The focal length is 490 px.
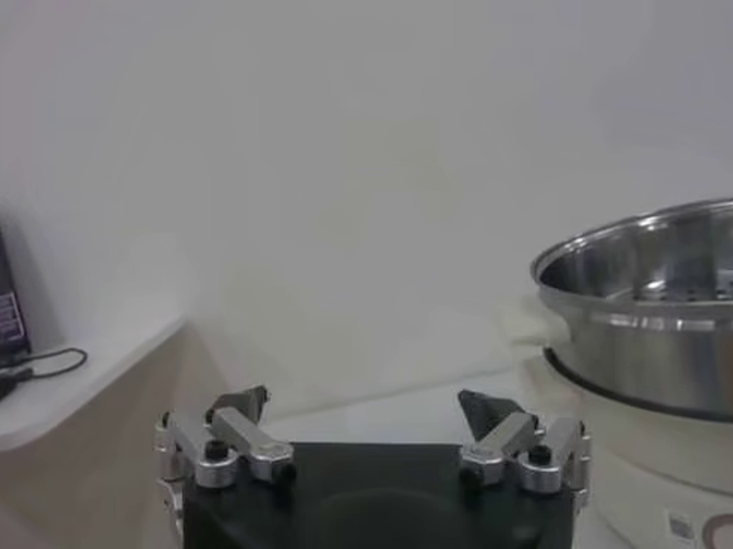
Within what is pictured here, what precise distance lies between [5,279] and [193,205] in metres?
0.319

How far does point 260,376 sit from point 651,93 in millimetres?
684

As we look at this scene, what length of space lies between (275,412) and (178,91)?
515mm

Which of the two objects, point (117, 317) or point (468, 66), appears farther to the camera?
point (117, 317)

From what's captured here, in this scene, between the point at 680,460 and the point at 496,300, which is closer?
the point at 680,460

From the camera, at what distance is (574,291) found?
47.6 centimetres

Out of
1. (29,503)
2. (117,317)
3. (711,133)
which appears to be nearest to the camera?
(711,133)

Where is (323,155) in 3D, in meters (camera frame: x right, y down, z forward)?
(-0.063, -0.172, 0.711)

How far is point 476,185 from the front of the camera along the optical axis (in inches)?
27.64

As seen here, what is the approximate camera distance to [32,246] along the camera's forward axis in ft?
2.529

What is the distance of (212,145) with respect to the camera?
71.9 cm

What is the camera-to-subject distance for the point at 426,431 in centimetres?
64.3

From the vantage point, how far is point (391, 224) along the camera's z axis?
72.2 centimetres

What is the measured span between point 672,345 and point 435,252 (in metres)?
0.437

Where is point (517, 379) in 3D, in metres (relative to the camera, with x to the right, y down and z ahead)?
(0.214, 0.150, 0.708)

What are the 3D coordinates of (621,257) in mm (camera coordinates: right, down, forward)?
(251, -17, 493)

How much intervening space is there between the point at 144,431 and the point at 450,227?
611 mm

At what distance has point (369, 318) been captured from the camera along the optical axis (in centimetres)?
75.1

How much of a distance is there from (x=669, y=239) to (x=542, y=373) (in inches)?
7.78

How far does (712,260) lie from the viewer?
1.587 feet

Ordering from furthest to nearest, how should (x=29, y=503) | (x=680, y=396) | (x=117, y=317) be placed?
(x=29, y=503), (x=117, y=317), (x=680, y=396)

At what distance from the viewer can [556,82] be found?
664 millimetres

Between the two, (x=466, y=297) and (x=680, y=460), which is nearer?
(x=680, y=460)
